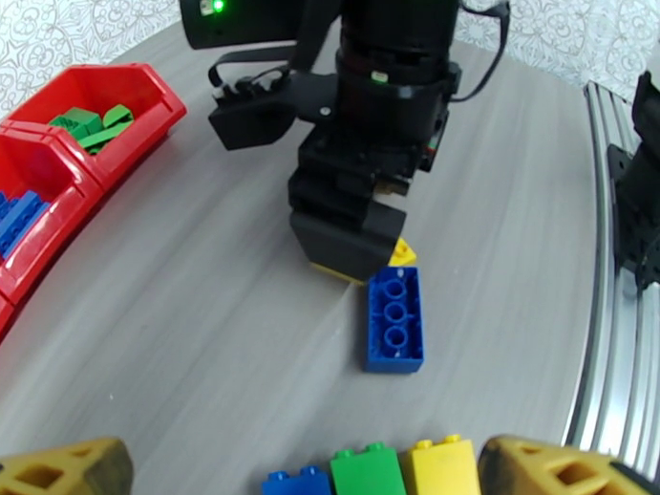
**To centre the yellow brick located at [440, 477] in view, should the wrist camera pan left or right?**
right

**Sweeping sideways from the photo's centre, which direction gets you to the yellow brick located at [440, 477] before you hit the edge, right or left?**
right

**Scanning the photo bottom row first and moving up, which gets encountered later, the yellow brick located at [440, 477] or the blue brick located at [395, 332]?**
the blue brick

